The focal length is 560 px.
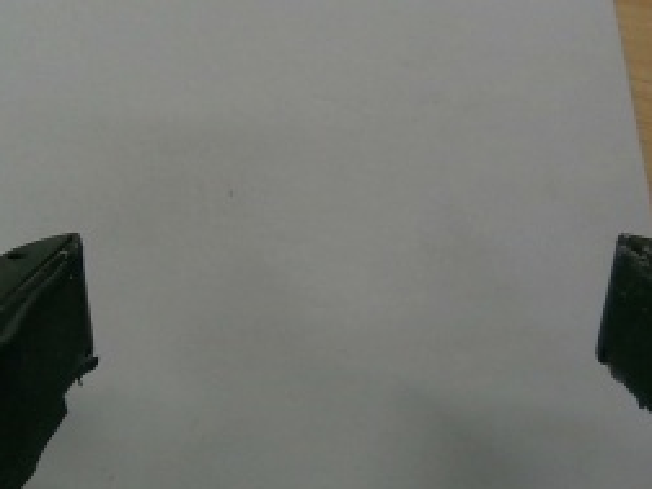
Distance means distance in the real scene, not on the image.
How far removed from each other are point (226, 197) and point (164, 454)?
2.52 inches

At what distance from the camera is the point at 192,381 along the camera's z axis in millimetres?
121

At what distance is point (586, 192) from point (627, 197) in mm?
12

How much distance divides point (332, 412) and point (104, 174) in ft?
0.274

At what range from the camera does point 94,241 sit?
0.134 metres

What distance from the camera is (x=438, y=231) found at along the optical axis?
5.90 inches

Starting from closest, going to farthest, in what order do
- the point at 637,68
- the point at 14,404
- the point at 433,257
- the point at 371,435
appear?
the point at 14,404
the point at 371,435
the point at 433,257
the point at 637,68

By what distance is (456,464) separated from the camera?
120mm

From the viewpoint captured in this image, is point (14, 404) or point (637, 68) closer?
point (14, 404)

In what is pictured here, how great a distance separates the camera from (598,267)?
15.1cm

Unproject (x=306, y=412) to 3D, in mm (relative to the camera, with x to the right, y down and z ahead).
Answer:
(-4, 36, 121)

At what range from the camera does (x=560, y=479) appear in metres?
0.122

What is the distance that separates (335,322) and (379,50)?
0.320ft

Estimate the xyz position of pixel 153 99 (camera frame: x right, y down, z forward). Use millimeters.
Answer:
(-50, -42, 160)

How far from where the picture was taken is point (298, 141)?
15.9 centimetres

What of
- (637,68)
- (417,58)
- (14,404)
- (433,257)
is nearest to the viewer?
(14,404)

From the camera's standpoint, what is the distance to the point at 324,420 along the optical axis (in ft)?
0.397

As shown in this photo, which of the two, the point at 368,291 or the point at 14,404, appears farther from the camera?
the point at 368,291

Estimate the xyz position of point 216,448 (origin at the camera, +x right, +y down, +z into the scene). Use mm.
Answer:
(-22, 42, 115)

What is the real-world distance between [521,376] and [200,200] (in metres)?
0.089

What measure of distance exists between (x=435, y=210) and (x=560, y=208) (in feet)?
0.119

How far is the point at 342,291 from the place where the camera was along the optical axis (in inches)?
5.40

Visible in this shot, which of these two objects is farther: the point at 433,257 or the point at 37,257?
the point at 433,257
